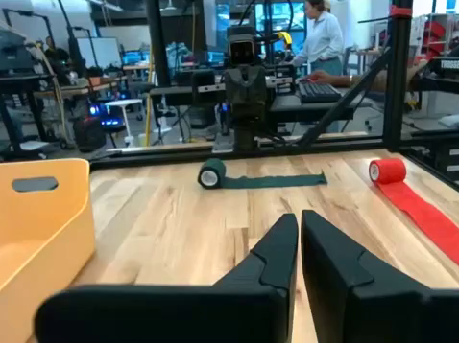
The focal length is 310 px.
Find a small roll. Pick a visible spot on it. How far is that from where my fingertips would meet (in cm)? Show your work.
Where the fingertips would meet: at (300, 227), depth ≈ 11.0 cm
Small roll: at (386, 171), depth ≈ 56.9 cm
Forward = object depth − fingertip depth = 56.9 − 11.0 = 45.9 cm
Right of the fingertips ≈ 20.1 cm
Down from the fingertips ≈ -2.4 cm
Distance = √(forward² + right² + down²) = √(45.9² + 20.1² + (-2.4)²) = 50.2 cm
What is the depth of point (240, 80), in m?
0.55
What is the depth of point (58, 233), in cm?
32.1
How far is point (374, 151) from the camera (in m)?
0.78
